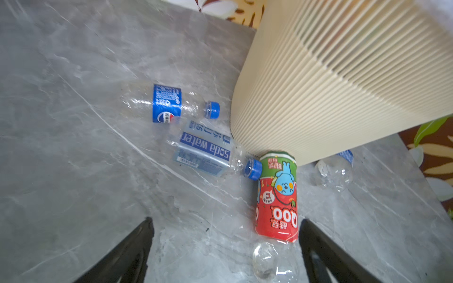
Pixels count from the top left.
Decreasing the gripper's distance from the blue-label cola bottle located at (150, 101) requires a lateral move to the left.
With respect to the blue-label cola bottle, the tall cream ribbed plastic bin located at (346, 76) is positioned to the right in the frame.
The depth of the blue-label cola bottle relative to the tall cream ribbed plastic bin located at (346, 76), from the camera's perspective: farther.
